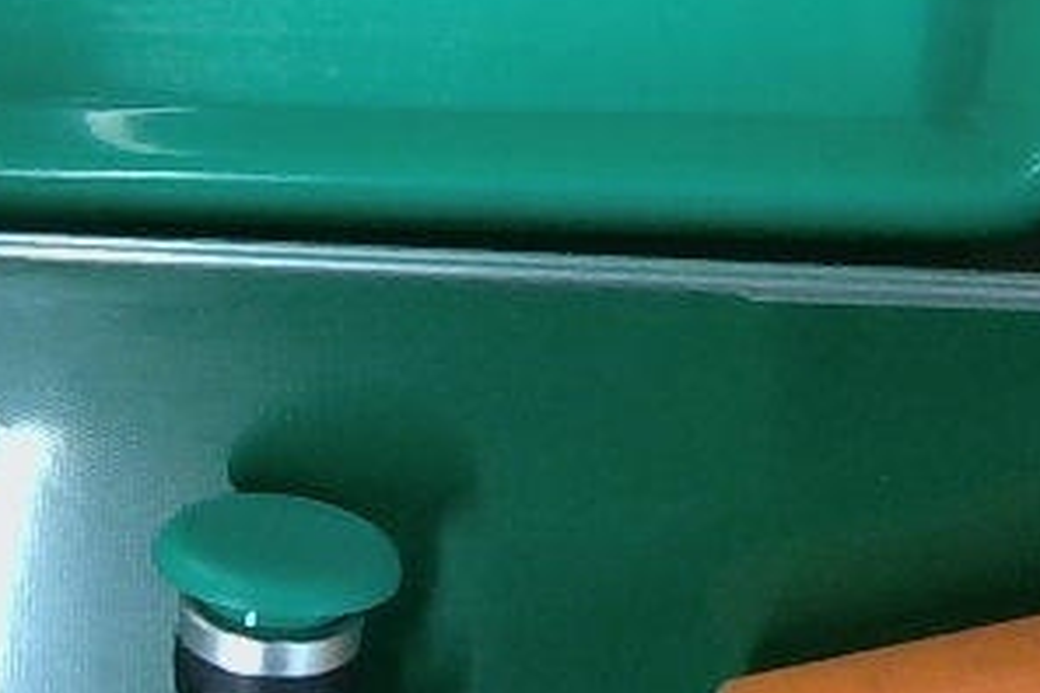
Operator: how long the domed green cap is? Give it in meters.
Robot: I'd put the domed green cap at 0.038 meters.
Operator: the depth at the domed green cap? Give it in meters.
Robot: Somewhere near 0.253 meters.
